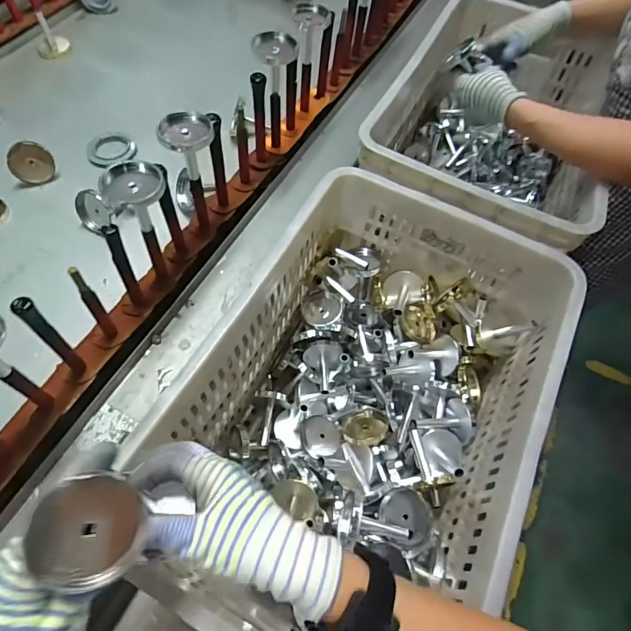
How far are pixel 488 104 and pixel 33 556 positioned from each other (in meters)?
0.741

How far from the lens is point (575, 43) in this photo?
0.811 meters

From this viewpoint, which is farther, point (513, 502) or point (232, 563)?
point (513, 502)

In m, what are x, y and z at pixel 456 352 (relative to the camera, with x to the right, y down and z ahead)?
(0.205, 0.053, 0.639)

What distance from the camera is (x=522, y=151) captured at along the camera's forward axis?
897mm

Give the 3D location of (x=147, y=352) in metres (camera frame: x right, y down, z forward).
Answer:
(-0.220, 0.049, 0.572)

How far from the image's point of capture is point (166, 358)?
1.849ft

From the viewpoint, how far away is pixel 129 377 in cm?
54.7

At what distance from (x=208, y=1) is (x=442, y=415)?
3.461 ft

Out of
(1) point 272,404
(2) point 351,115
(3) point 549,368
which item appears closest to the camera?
(3) point 549,368

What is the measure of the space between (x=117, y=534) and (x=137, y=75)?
2.986 ft

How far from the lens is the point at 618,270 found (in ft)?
2.559

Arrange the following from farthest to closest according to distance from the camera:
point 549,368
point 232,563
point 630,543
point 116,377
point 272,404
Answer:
point 630,543 > point 272,404 > point 116,377 > point 549,368 > point 232,563

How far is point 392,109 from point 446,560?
634 mm

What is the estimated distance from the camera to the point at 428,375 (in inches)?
25.50

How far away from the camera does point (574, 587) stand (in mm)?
1085

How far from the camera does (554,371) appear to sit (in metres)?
0.461

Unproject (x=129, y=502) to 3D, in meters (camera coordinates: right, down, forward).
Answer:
(-0.115, 0.116, 0.270)

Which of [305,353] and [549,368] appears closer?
[549,368]

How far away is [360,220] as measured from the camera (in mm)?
648

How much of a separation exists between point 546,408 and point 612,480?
3.014 ft

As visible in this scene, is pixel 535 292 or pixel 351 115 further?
pixel 351 115

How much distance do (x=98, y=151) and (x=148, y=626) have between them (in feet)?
2.366
